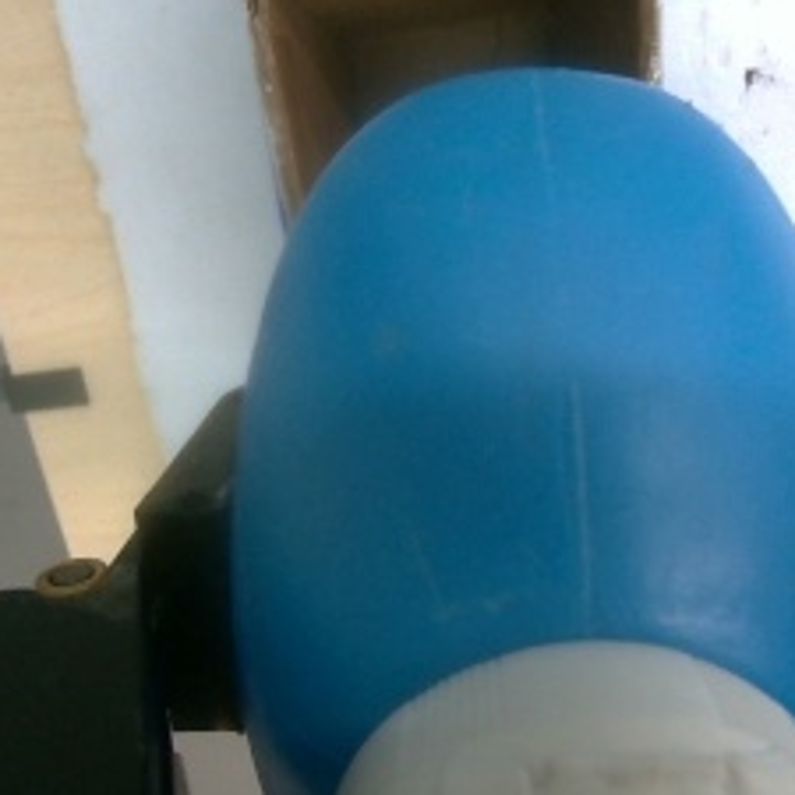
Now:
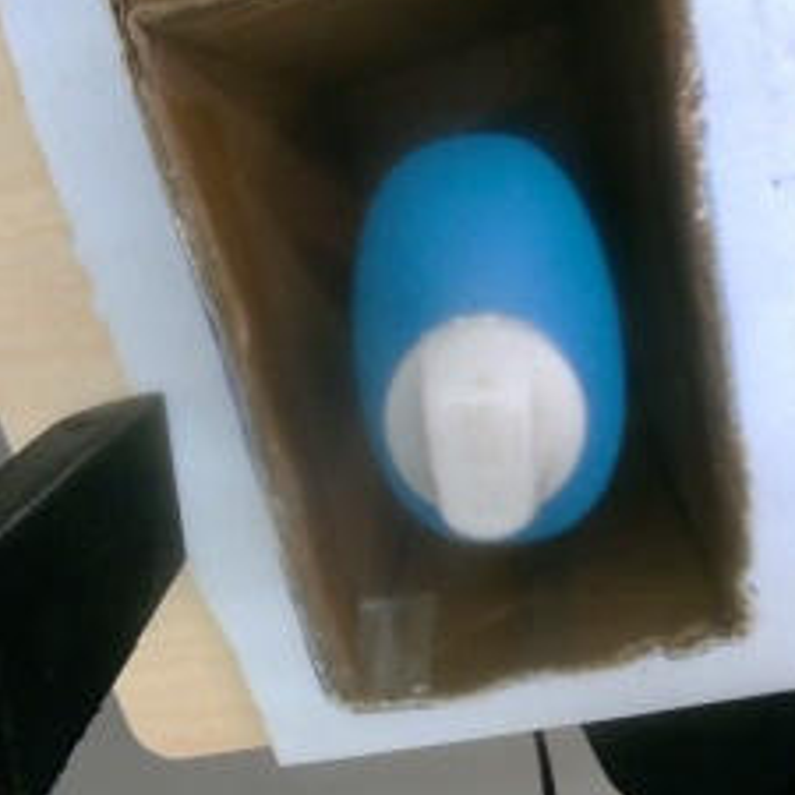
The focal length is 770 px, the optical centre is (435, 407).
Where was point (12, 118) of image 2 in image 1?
[37, 14]
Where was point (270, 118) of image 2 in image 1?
[314, 52]
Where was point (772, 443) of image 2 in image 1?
hidden
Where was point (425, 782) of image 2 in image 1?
hidden
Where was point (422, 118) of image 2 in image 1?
[419, 71]
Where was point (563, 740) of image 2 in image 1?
hidden
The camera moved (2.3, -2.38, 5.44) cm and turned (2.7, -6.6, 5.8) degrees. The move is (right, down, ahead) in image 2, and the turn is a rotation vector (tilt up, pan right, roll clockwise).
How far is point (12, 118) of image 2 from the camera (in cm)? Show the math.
Match in image 1: (37, 14)
Lens distortion: small
With the camera's turn undone = (37, 14) rotated by (-2.7, 6.6, -5.8) degrees = (118, 112)
Parallax in x = 118 - 12 = 106 px
Pixels from centre = 118 - 435 = -317 px
Depth = (focal length * move right - pixels from centre * move ahead) / parallax = (770 * 2.3 - (-317) * 5.44) / 106 = (1771 - (-1724.48)) / 106 = 3495.48 / 106 = 33.0 cm
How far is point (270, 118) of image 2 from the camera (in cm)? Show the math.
Match in image 1: (314, 52)
Lens distortion: small
With the camera's turn undone = (314, 52) rotated by (-2.7, 6.6, -5.8) degrees = (373, 109)
Parallax in x = 373 - 270 = 103 px
Pixels from centre = 373 - 435 = -62 px
Depth = (focal length * move right - pixels from centre * move ahead) / parallax = (770 * 2.3 - (-62) * 5.44) / 103 = (1771 - (-337.28)) / 103 = 2108.28 / 103 = 20.5 cm
